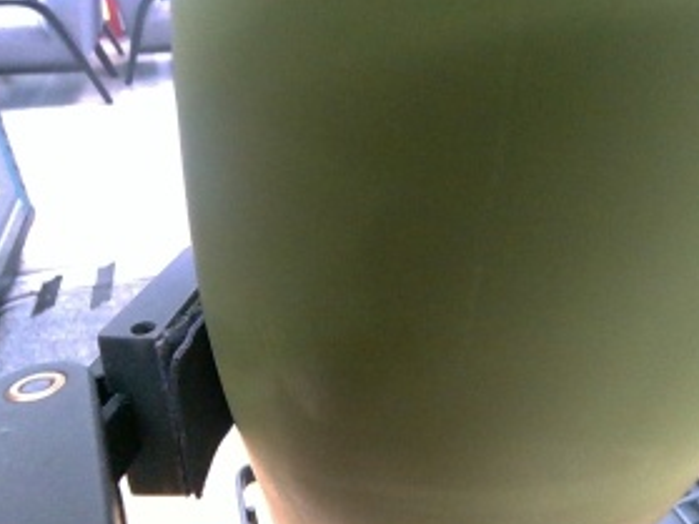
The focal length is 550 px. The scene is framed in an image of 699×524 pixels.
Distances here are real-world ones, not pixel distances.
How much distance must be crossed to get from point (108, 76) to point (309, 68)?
359.3cm

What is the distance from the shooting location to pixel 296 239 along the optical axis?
2.11 inches

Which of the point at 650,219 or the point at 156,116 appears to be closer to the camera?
the point at 650,219

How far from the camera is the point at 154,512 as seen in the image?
294mm

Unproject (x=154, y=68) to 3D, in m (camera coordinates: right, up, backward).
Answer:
(-1.215, 1.211, -3.500)

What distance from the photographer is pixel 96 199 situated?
2061mm

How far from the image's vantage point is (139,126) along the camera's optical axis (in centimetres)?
267.9

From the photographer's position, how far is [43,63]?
2858 millimetres

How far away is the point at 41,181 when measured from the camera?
217.2cm

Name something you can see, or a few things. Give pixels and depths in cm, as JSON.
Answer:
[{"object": "green bottle", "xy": [517, 244], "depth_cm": 4.6}]

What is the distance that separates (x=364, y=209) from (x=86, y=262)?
6.045 ft

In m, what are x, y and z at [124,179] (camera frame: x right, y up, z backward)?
(-0.873, 0.323, -2.195)

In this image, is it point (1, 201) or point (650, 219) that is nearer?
point (650, 219)

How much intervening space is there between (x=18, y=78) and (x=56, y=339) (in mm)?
2238

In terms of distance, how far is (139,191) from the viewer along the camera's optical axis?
2.102m

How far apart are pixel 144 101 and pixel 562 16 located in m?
3.257

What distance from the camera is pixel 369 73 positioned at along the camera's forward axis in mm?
43

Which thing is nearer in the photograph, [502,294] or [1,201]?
[502,294]
